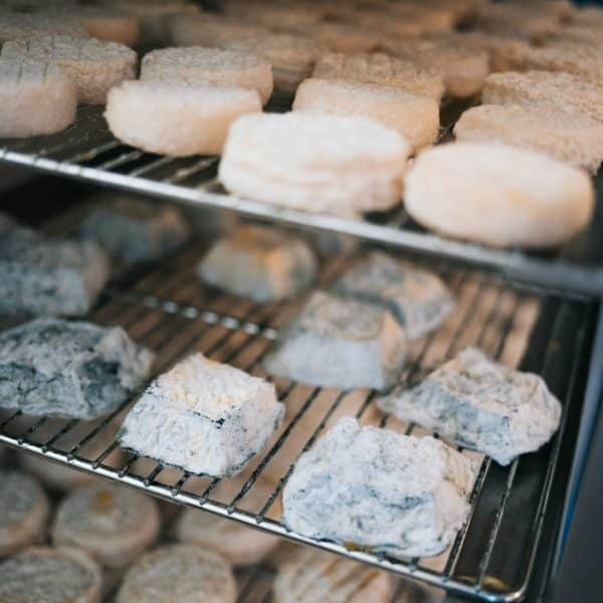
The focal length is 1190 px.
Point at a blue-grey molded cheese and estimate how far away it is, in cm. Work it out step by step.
Pixel: (380, 491)
Edges: (285, 485), (466, 495)
Size in the image = sqrt((466 - 285)**2 + (495 - 485)**2) = 181 px
True size ~ 7.8 cm
Distance from the camera = focal length * true size / size in the image = 1190 * 7.8 / 181 = 51.3 cm
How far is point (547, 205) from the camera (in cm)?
44.8
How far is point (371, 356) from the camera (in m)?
0.626
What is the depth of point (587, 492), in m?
0.543
